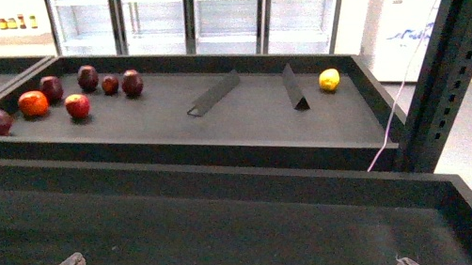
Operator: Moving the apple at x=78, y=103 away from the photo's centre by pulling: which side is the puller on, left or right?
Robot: left
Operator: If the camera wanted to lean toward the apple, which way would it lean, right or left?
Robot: left
